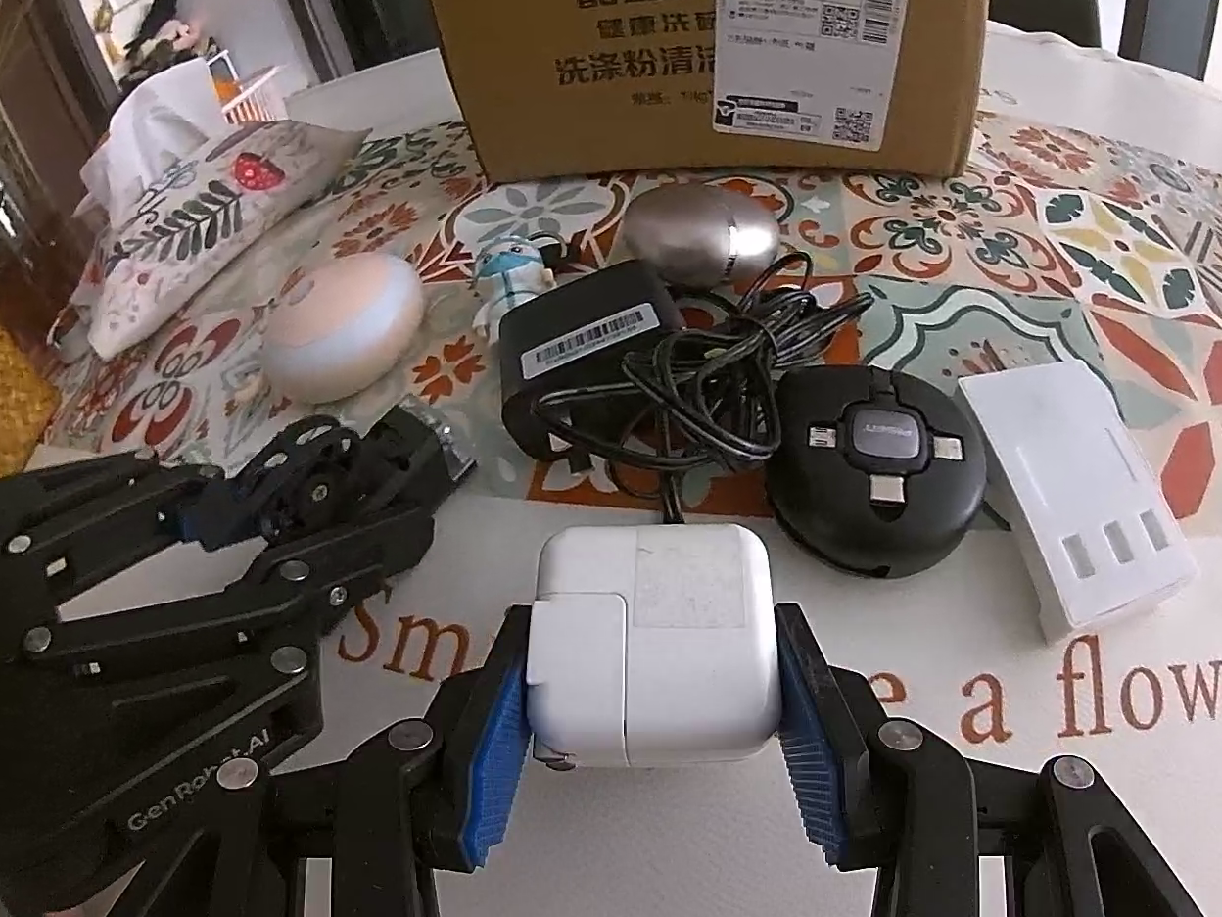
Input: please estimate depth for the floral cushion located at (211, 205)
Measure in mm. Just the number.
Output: 272
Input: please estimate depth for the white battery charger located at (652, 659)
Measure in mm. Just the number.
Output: 98
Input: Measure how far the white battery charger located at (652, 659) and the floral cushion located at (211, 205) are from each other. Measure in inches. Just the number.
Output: 14.8
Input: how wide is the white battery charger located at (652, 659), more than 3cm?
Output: Yes.
